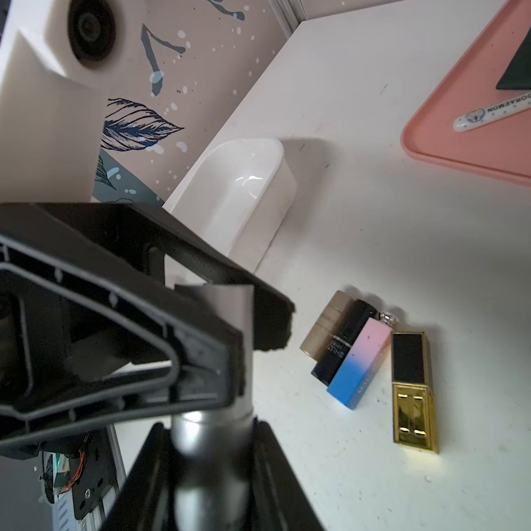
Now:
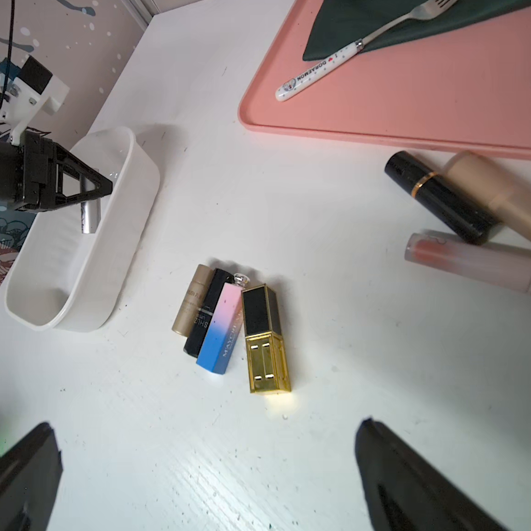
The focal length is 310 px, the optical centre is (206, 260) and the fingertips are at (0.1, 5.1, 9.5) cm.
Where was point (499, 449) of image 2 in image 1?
out of view
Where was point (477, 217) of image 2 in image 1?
out of view
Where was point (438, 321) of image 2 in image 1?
out of view
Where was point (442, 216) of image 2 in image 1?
out of view
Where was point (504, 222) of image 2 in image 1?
out of view
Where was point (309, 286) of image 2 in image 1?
[470, 345]
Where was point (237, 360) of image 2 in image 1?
[371, 400]
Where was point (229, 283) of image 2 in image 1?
[374, 318]
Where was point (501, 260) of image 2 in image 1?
out of view
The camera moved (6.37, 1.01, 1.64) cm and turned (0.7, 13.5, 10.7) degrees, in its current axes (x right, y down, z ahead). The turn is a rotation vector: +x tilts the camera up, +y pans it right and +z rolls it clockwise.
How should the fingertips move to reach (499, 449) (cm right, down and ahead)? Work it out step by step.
Same point in image 1: out of view, so can't triangulate
Depth by eye ≈ 16.2 cm
Right of the camera ≈ 15.3 cm
Down from the camera ≈ 9.3 cm
From the fingertips = (right, down, depth) - fingertips = (15.3, 9.3, 16.2) - (0.1, 5.1, 9.5) = (15.2, 4.2, 6.7) cm
Is that point where the fingertips would close? no
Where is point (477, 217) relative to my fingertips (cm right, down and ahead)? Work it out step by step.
Same point in image 1: out of view, so can't triangulate
Depth by eye ≈ 18.9 cm
Right of the camera ≈ 16.5 cm
Down from the camera ≈ -2.4 cm
From the fingertips = (right, down, depth) - fingertips = (16.5, -2.4, 18.9) - (0.1, 5.1, 9.5) = (16.4, -7.5, 9.4) cm
Is that point where the fingertips would close? no
